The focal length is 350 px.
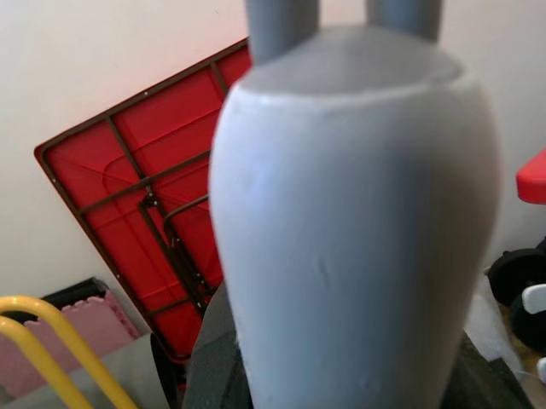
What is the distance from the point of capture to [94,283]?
1093 millimetres

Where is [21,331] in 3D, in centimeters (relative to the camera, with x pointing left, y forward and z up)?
(59.7, 81.1, -31.4)

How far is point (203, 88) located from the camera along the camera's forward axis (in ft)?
2.89

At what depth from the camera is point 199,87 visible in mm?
881

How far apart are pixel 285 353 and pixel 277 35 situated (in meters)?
0.08

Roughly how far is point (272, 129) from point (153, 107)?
913 millimetres

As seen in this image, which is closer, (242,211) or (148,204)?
(242,211)

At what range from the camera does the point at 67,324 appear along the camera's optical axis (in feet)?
2.80

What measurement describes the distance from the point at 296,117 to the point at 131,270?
42.79 inches

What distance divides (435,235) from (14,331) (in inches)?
40.24

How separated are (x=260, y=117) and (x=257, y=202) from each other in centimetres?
2.2

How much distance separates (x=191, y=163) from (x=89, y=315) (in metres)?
0.59

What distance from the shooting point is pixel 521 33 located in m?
0.83

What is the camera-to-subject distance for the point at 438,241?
0.07 meters

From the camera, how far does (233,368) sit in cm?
6.2

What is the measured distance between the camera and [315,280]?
2.37 inches

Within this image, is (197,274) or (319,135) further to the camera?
(197,274)

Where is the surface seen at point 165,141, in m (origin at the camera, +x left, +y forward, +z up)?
(0.293, 0.922, 0.154)

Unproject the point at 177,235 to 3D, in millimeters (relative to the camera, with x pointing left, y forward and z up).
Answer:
(277, 989, -106)

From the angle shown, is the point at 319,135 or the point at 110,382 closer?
the point at 319,135

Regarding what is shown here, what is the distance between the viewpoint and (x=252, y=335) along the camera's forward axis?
2.59 inches
